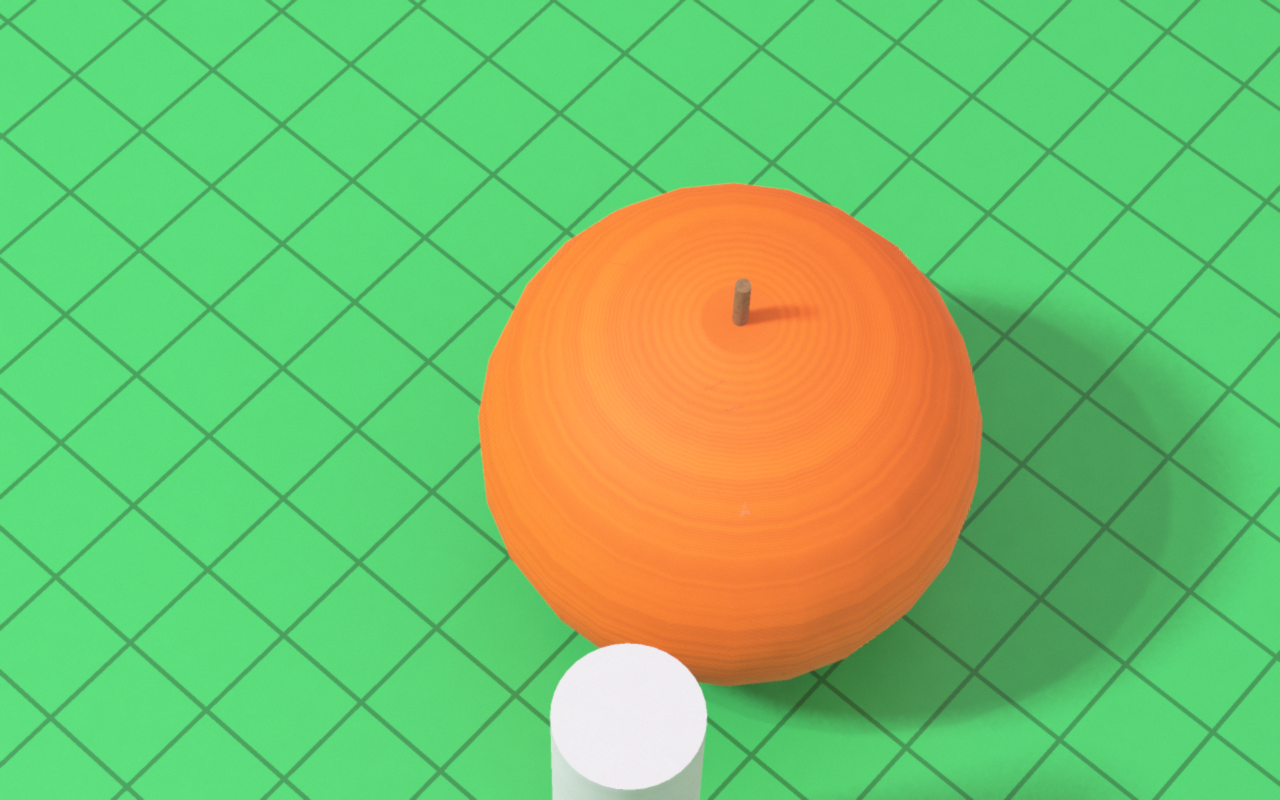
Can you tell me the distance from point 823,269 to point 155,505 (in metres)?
0.133

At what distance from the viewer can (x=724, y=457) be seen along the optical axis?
1.442 feet

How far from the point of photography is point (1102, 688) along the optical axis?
0.499m

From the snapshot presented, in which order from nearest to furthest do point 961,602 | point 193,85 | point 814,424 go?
point 814,424 → point 961,602 → point 193,85

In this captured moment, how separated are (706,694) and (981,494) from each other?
0.062m

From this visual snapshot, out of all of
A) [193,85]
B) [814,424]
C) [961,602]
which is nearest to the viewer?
[814,424]

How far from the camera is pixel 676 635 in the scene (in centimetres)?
45.4

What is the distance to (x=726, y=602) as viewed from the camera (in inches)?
17.59

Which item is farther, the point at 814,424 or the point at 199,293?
the point at 199,293

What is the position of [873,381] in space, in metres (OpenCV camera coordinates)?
(0.035, -0.003, 0.446)

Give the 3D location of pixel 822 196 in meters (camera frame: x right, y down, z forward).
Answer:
(0.034, -0.038, 0.545)

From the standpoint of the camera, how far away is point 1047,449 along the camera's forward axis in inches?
20.49

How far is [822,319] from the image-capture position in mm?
447

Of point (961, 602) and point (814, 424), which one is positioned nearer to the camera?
point (814, 424)

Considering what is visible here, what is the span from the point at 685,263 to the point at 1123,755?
0.117m

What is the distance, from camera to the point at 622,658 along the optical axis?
1.361 feet

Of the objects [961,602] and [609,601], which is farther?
[961,602]

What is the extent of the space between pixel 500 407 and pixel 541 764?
67 millimetres

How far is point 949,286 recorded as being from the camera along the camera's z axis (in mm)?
536

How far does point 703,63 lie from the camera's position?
0.558 meters

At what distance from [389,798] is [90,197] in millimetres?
131

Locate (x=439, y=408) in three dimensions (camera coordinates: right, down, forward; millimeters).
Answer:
(-36, 2, 522)
